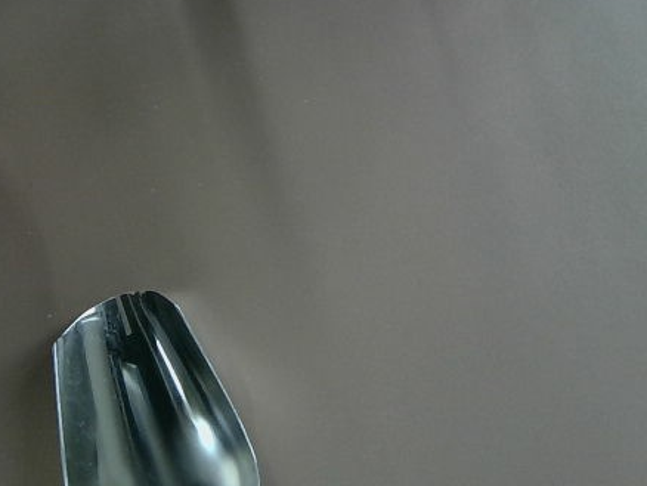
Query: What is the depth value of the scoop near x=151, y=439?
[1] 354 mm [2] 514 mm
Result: 1
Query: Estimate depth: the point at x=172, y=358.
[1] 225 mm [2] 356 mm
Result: 2
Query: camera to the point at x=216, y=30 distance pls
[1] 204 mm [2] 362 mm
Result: 2
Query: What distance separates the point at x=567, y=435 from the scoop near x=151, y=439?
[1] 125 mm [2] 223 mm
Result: 2
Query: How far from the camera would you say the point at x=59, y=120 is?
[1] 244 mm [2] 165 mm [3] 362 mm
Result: 3
